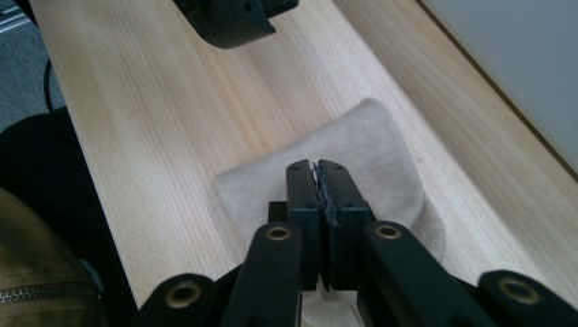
The camera sees the surface at (169, 299) at a depth of 4.7 cm.
Checking the surface at (93, 244) against the surface at (160, 109), the farther from the camera turns out to be the surface at (93, 244).
Seen from the camera, the surface at (60, 162) lies at a depth of 24.6 cm.
